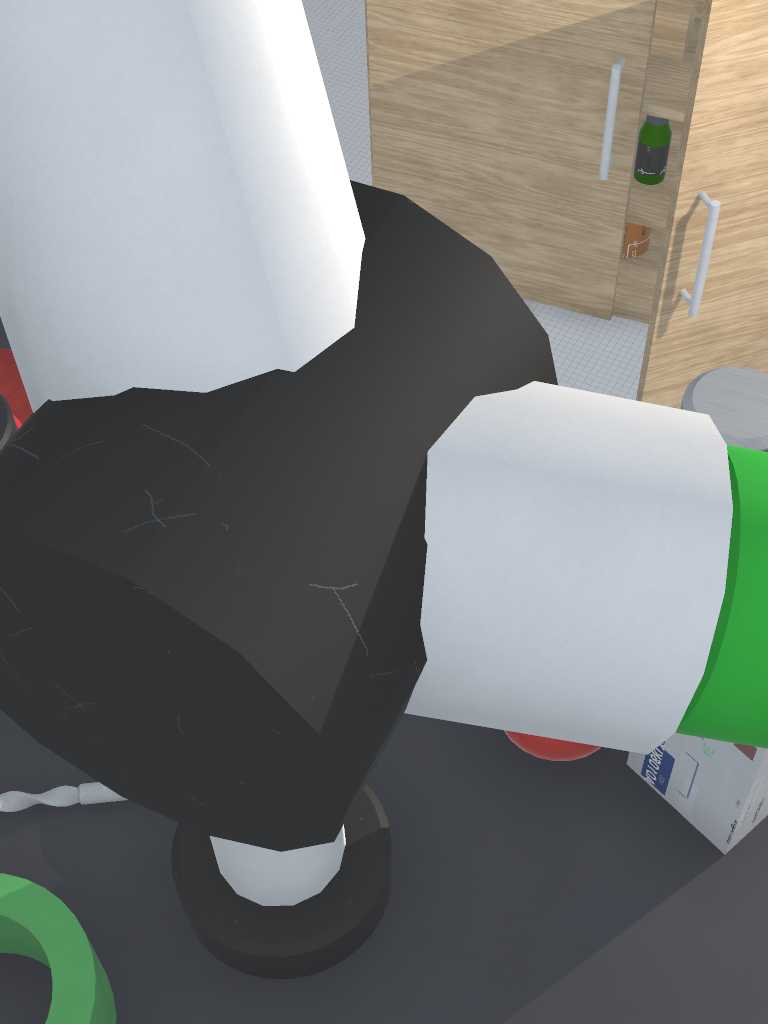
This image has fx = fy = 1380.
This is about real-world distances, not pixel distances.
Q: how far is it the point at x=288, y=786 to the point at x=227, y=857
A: 38.9 centimeters
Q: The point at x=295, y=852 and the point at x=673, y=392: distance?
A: 129.2 centimeters
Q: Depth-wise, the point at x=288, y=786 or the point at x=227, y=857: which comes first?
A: the point at x=288, y=786
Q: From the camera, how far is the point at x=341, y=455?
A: 19.2 centimeters
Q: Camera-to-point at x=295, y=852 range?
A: 56.0 centimeters
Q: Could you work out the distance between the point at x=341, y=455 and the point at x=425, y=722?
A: 51.2 centimeters
